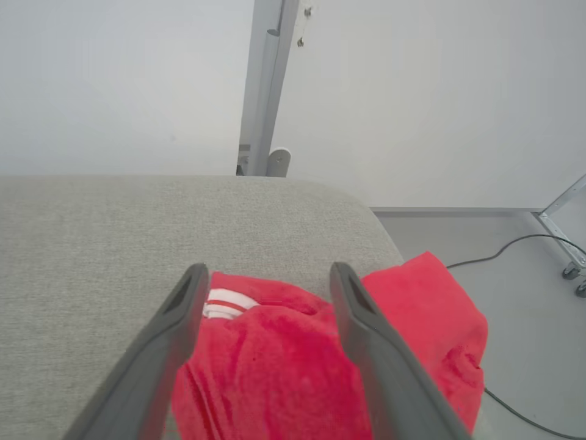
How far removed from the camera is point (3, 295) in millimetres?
207

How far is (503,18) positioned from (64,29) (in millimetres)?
715

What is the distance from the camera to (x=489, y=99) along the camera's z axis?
2.365 feet

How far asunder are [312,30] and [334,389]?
1.617 ft

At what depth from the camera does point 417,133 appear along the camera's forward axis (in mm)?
729

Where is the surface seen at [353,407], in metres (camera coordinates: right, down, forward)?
(0.035, 0.111, 0.181)

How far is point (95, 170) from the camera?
44.0 cm

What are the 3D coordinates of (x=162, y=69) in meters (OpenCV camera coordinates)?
(-0.173, -0.199, 0.381)

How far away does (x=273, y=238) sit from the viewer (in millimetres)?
336

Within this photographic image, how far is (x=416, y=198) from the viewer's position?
930mm

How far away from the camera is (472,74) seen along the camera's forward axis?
0.653 meters

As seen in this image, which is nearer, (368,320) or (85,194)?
(368,320)

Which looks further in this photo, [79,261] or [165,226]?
[165,226]

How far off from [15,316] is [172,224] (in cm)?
15.0

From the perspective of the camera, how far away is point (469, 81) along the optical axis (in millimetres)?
666

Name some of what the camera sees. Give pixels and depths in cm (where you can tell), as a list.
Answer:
- grey post (266, 85): 50.6 cm
- garment (268, 372): 18.7 cm
- black cable (512, 244)

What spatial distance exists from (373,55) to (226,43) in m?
0.281

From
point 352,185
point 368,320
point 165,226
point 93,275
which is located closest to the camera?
point 368,320
